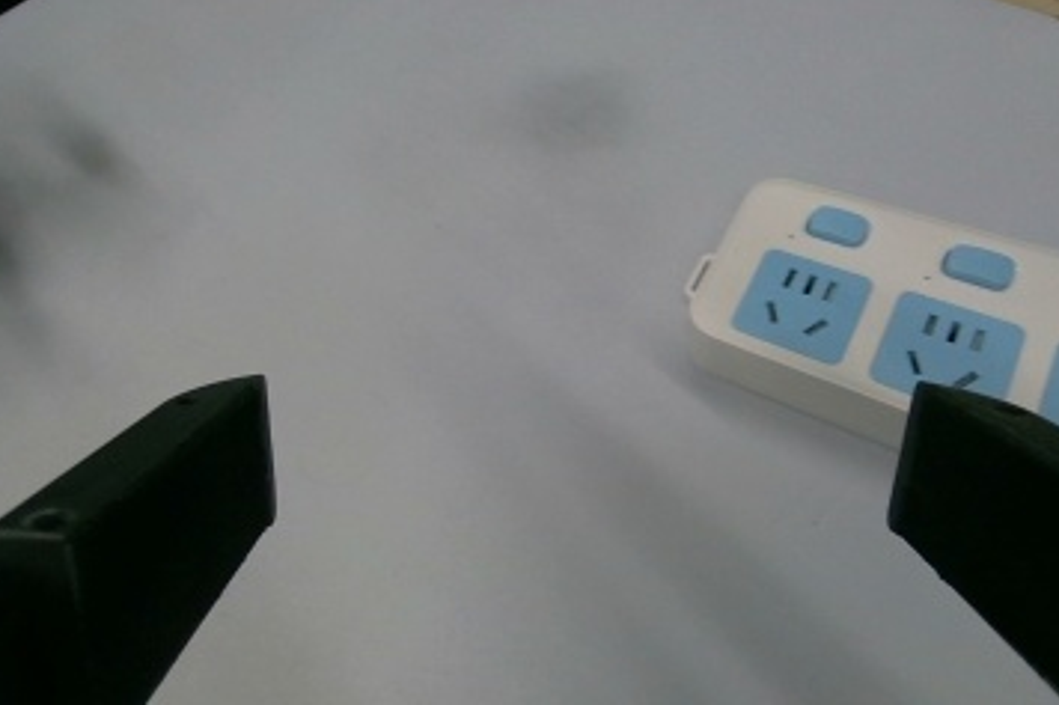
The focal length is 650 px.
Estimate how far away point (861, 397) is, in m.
0.187
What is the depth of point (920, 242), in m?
0.203
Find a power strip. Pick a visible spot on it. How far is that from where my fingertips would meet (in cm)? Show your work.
Where the fingertips would meet: at (564, 385), depth: about 11.2 cm
Power strip: at (858, 298), depth: about 19.9 cm
Ahead = object depth - fingertip depth = 19.9 - 11.2 = 8.7 cm
Right of the fingertips: about 9.7 cm
Down from the fingertips: about -2.2 cm
Total distance = sqrt(ahead^2 + right^2 + down^2) = sqrt(8.7^2 + 9.7^2 + (-2.2)^2) = 13.2 cm
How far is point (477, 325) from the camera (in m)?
0.256
